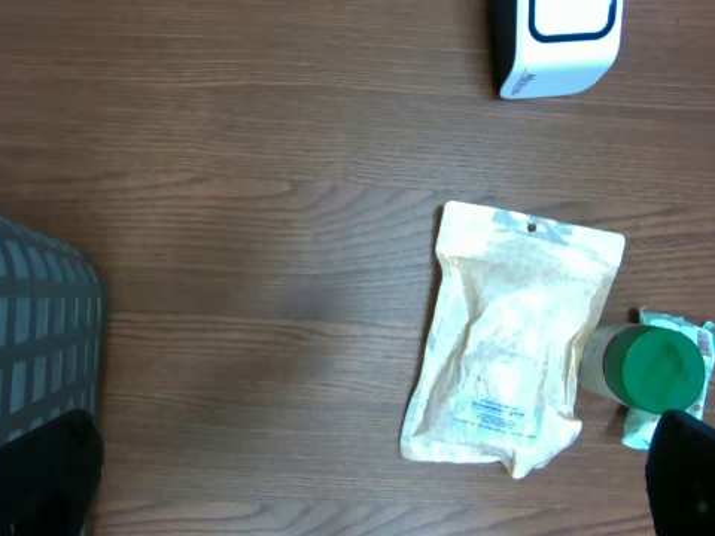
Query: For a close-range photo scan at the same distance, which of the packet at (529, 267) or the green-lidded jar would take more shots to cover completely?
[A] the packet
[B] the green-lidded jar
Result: [A] the packet
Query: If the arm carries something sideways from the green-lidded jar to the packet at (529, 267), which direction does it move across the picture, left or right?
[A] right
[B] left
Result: [B] left
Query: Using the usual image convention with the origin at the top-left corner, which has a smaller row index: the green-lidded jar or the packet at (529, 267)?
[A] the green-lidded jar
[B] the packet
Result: [B] the packet
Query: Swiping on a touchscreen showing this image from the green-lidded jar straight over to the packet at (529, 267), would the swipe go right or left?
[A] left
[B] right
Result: [A] left
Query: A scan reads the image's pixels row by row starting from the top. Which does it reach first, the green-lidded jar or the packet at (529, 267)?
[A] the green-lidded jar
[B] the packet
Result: [B] the packet
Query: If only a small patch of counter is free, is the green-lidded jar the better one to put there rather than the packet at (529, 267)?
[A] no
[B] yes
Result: [B] yes
